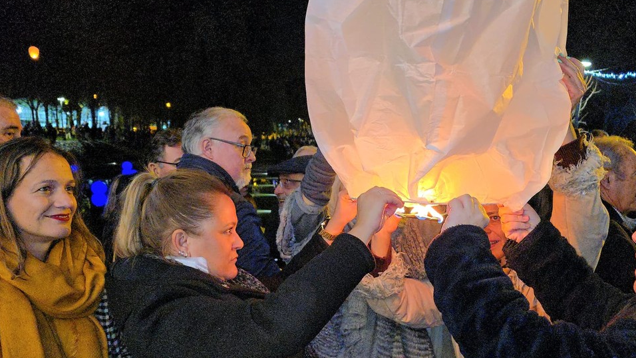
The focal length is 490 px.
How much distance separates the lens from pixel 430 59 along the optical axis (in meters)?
1.06

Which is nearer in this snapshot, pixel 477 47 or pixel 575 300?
pixel 477 47

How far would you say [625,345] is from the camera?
1045 millimetres

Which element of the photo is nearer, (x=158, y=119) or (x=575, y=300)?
(x=575, y=300)

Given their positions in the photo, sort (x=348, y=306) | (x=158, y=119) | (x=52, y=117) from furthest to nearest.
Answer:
(x=52, y=117) → (x=158, y=119) → (x=348, y=306)

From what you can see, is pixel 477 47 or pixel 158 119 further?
pixel 158 119

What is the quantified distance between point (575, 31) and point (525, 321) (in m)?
14.2

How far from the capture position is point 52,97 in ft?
53.8

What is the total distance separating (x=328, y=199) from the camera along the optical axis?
2371mm

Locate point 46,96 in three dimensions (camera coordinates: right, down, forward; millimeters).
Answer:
(-8616, -2623, 15633)

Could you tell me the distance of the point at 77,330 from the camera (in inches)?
74.1

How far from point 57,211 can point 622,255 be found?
8.62ft

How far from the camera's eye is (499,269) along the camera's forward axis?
47.5 inches

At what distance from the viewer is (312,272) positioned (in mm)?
1261

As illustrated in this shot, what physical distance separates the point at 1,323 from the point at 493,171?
165 centimetres

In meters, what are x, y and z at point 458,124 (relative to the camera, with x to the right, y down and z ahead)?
(0.31, -0.12, 1.09)

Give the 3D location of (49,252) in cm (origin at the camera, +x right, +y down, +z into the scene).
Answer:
(-109, 30, 199)

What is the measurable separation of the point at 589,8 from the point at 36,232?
12953mm

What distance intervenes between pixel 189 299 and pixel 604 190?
272cm

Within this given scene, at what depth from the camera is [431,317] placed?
2128 mm

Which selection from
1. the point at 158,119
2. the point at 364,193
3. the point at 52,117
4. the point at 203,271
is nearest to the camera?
the point at 364,193

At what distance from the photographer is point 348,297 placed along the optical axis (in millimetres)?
2232

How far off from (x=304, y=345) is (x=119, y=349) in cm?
110
